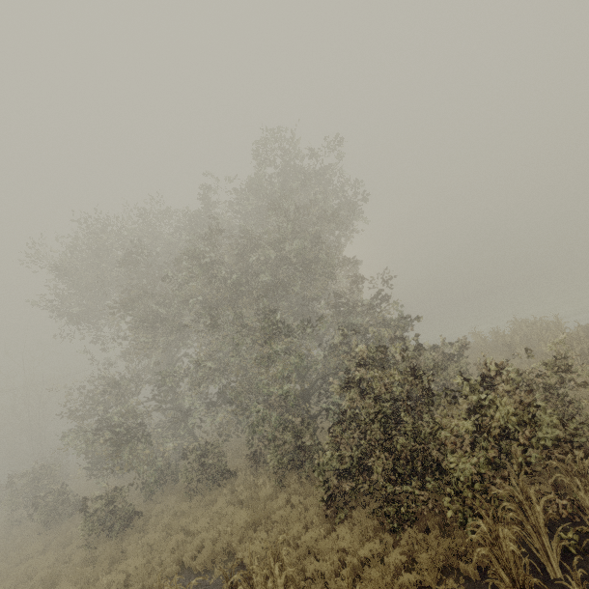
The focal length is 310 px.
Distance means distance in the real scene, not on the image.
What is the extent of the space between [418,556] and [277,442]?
23.4ft

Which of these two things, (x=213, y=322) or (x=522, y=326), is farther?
(x=522, y=326)

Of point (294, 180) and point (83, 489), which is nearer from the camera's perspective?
point (294, 180)

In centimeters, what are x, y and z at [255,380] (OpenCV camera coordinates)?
(-203, 448, 1608)

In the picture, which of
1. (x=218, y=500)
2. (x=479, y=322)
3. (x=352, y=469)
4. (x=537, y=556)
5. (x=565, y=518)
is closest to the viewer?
(x=537, y=556)

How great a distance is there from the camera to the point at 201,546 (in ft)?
35.7

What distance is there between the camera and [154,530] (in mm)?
13172

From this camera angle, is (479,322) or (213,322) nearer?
(213,322)

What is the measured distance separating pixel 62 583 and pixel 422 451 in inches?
540

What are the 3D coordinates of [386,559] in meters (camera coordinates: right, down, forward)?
(2.12, 6.09, 7.08)

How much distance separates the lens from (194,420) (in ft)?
59.4

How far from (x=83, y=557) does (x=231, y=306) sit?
11.7 meters

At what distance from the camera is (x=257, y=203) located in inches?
621

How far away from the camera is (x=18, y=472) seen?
98.8 ft

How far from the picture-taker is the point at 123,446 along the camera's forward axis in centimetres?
1445

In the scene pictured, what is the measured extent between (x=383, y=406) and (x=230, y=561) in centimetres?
711

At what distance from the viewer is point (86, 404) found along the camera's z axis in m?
19.4

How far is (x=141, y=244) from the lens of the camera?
1558 cm

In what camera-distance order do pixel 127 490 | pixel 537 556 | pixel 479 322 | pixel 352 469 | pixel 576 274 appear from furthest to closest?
pixel 576 274 > pixel 479 322 > pixel 127 490 > pixel 352 469 > pixel 537 556

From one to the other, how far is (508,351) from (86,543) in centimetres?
2423

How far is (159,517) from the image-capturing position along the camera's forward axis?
14.1m
